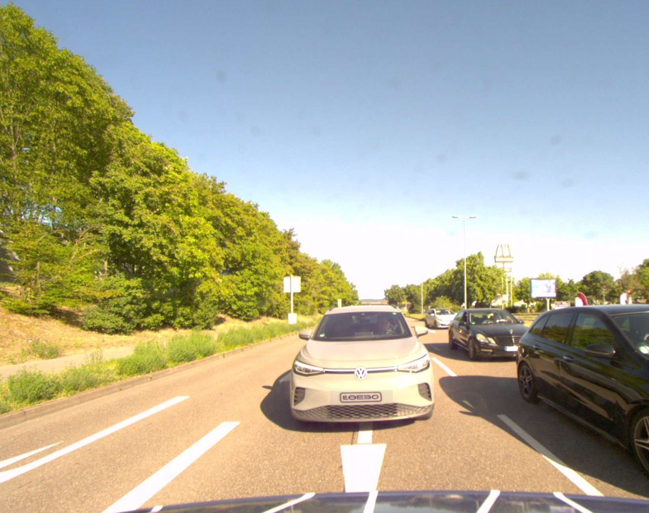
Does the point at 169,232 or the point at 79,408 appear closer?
the point at 79,408

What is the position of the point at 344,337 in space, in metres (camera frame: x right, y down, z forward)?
(0.33, 1.22, 5.30)

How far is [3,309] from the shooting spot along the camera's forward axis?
46.6 feet

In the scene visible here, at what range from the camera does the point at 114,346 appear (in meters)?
14.6

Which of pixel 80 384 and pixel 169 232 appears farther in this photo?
pixel 169 232

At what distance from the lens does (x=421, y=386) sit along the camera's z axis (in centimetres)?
395

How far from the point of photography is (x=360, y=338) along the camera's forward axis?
5.17 meters

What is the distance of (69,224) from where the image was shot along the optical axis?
18.8 m

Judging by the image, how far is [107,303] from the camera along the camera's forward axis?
16.0 metres

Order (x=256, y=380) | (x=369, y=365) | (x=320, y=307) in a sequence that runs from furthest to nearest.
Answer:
(x=320, y=307) > (x=256, y=380) > (x=369, y=365)

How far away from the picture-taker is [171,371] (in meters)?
9.94

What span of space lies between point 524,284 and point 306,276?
166 ft

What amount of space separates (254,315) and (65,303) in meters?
17.6

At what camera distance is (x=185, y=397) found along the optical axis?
7.56 m

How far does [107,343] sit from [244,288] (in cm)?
1488

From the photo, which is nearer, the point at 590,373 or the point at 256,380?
the point at 590,373

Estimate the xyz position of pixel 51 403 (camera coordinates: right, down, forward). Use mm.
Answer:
(-4731, 2626, 6757)

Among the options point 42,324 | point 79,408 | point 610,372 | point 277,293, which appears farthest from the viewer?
point 277,293

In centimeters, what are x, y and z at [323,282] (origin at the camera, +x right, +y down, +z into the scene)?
(36, 477, 6602)

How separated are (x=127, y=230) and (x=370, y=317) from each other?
1279 centimetres

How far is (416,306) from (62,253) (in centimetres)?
5792

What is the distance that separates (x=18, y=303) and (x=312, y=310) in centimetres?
4649

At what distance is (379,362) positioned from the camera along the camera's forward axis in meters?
4.37
